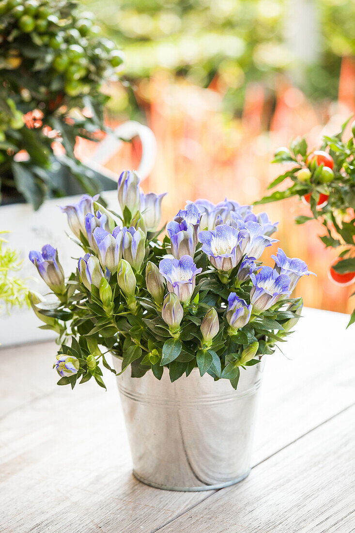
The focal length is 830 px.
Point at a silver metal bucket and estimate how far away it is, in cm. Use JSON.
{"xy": [190, 427], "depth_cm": 78.7}
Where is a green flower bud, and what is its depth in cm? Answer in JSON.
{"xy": [127, 282], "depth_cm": 73.1}
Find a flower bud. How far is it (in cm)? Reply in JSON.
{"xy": [49, 268], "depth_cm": 78.6}
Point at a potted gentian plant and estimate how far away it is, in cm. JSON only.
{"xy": [173, 326], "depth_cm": 71.1}
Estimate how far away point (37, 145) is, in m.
1.174
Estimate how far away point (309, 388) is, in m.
1.028
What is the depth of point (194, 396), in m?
0.776
